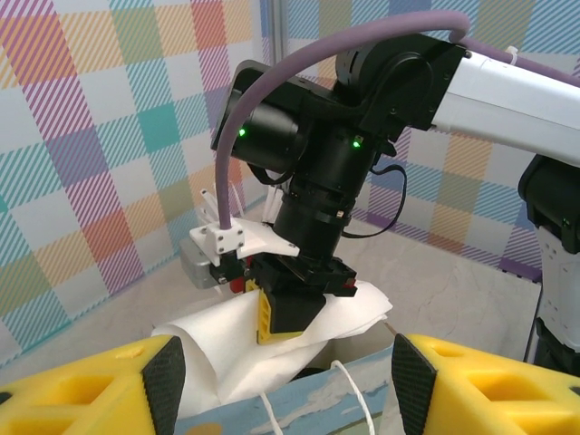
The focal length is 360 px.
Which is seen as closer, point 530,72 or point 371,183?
point 530,72

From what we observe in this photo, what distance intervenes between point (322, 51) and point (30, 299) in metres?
0.710

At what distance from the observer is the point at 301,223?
276 mm

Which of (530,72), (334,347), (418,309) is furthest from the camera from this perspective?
(418,309)

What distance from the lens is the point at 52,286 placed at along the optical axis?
2.179ft

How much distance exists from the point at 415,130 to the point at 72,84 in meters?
0.707

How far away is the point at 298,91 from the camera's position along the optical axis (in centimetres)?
23.8

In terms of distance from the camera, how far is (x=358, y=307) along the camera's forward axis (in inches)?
13.31

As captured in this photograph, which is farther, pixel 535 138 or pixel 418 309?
pixel 418 309

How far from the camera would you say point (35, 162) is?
580mm

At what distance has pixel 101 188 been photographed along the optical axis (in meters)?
0.686

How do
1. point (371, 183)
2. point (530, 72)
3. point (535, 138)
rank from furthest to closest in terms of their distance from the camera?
1. point (371, 183)
2. point (535, 138)
3. point (530, 72)

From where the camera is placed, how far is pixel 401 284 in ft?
2.478

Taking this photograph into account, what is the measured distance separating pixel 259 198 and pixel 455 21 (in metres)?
0.926

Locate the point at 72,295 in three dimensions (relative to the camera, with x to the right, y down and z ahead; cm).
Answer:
(-42.3, 15.4, 70.2)

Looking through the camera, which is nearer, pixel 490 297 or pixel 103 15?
pixel 103 15

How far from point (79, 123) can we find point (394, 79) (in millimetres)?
587

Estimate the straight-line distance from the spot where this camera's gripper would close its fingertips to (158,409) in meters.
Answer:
0.033

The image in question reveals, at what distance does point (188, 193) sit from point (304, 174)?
646mm

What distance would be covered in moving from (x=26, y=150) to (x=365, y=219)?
32.02 inches

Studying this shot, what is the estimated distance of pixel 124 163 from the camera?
2.318 ft

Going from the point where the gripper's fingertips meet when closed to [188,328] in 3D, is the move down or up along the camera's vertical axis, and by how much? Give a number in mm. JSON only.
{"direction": "down", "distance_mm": 45}

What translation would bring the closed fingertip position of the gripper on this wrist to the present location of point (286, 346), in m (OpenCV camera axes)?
(0.001, 0.083, 0.237)

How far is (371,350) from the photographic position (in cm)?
36.9

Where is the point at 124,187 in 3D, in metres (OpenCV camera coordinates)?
(-0.327, -0.064, 0.722)

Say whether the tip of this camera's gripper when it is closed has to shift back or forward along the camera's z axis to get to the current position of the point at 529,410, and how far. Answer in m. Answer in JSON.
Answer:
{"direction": "back", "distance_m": 0.036}

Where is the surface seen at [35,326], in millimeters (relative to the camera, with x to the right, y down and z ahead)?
(-468, 203, 662)
